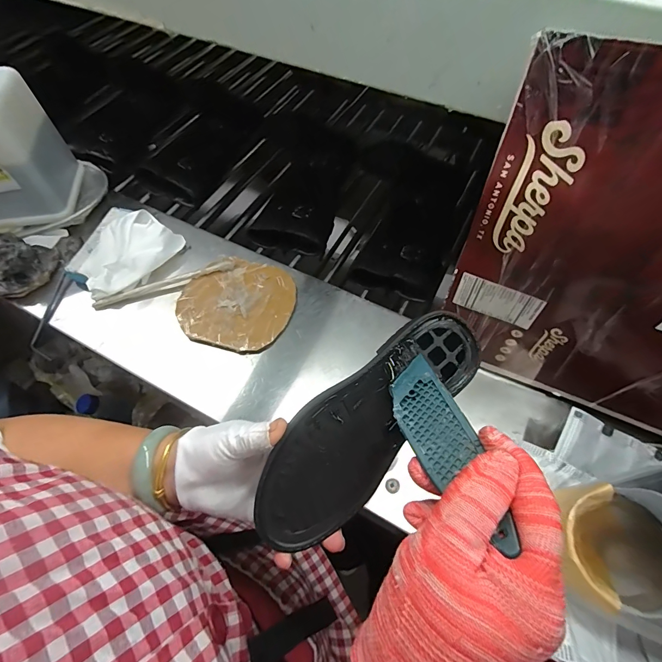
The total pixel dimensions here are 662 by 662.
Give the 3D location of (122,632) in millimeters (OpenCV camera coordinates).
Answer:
(-114, 165, 199)

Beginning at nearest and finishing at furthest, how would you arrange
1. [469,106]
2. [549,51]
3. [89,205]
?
[549,51] < [469,106] < [89,205]

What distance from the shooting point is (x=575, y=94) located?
23.4 centimetres

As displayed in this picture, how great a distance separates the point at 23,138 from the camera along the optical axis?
1.595 feet

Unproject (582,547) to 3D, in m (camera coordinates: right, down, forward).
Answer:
(0.203, 0.175, 0.294)

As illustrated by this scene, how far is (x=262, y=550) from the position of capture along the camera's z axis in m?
0.42

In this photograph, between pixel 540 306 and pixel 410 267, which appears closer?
pixel 540 306

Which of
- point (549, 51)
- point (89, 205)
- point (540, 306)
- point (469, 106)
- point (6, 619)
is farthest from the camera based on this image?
point (89, 205)

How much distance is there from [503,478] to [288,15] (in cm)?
36.8

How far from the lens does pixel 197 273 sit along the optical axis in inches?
20.62

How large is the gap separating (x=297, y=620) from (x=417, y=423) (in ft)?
0.85

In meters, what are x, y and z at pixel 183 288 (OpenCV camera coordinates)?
(-0.212, -0.060, 0.523)

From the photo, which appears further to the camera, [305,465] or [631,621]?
[631,621]

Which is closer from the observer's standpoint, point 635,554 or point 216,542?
point 635,554

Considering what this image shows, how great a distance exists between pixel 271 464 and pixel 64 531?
12.3 cm

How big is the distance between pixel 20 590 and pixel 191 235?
49.2cm

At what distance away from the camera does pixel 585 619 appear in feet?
1.01

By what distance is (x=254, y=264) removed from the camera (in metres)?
0.54

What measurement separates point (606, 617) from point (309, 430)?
0.30 meters

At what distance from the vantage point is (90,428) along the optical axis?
1.097 feet

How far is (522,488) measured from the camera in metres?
0.17

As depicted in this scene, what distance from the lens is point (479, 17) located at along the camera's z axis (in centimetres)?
24.2

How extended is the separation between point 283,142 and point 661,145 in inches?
21.79
